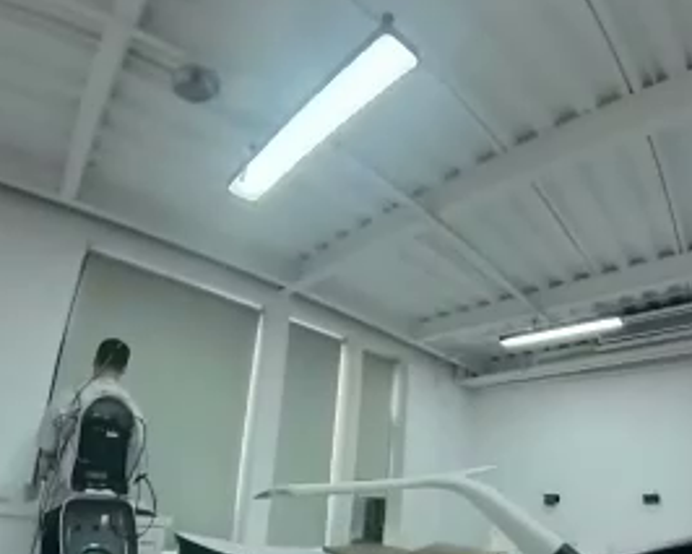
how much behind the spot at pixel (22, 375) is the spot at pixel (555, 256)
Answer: Roughly 111 centimeters.
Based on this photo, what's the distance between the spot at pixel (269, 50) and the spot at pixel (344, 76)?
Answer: Roughly 49 centimeters.
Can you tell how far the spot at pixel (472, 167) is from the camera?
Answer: Roughly 232 centimeters.
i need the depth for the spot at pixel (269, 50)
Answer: Roughly 171 centimeters.
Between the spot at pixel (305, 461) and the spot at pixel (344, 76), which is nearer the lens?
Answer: The spot at pixel (344, 76).
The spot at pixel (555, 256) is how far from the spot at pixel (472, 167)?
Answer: Roughly 123 centimeters.
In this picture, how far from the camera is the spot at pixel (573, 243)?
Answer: Roughly 283 centimeters.
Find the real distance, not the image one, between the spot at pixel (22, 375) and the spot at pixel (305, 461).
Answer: Roughly 239 centimeters.
